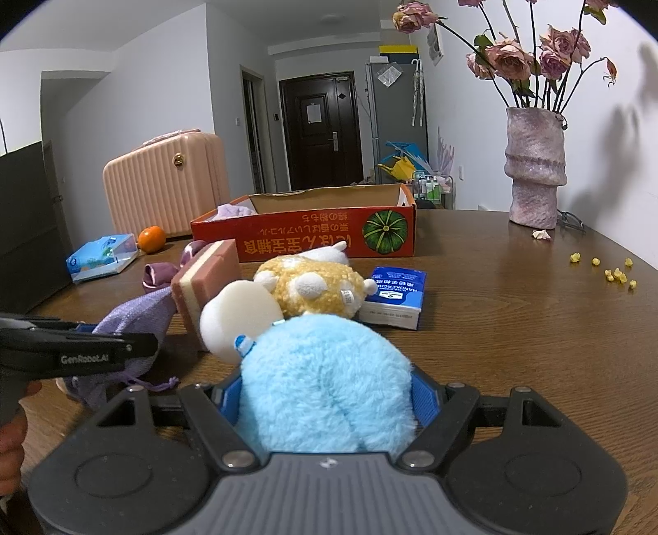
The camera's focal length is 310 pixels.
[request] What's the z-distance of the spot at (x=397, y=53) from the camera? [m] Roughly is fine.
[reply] 2.3
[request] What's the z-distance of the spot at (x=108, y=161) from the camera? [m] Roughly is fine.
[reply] 2.6
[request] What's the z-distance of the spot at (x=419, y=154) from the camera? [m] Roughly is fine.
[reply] 2.4
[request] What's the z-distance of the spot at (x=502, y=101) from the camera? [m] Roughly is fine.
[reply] 0.9
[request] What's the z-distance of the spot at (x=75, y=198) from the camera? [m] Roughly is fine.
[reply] 2.8
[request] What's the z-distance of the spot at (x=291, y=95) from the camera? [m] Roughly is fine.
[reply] 4.0
